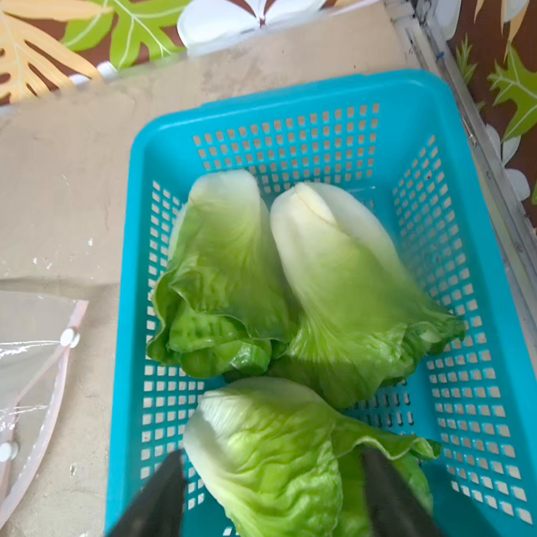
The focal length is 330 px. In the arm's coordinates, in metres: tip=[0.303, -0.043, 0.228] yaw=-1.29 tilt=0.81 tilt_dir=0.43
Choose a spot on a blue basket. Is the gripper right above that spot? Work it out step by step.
Blue basket: at (370, 133)
Going straight down, the gripper lands at: (299, 439)
Gap right in the picture ≈ 0.064 m
Gap up in the picture ≈ 0.234 m
Picture right, in the arm's axes = (cos(yaw), sin(yaw)) = (cos(-1.29), sin(-1.29)) = (0.277, -0.961)
Picture up, in the arm's axes = (-sin(yaw), cos(yaw)) = (0.961, 0.277)
Move = gap right · picture right + gap up · picture up = 0.064 · (0.277, -0.961) + 0.234 · (0.961, 0.277) = (0.243, 0.003) m
Goal = tip + move = (0.303, -0.043) + (0.243, 0.003) = (0.546, -0.040) m
Length of the move = √(0.243² + 0.003²) = 0.243 m
Lined up (within 0.02 m)? 0.243 ≥ 0.02, so no
